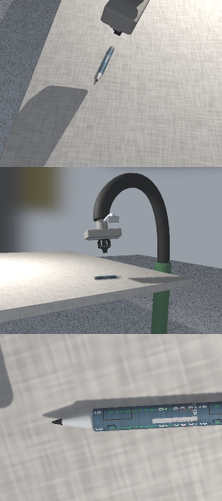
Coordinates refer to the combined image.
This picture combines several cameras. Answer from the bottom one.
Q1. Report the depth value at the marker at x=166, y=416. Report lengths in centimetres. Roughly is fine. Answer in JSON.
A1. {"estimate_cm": 20}

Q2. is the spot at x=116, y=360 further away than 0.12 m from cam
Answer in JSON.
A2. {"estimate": true}

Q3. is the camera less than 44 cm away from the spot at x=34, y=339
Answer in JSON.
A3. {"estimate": true}

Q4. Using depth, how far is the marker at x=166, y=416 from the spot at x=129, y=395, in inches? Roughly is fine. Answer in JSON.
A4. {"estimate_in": 1}

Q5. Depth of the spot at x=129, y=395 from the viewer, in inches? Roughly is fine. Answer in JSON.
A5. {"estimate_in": 9}

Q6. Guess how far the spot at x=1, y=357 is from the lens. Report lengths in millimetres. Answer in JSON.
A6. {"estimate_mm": 222}

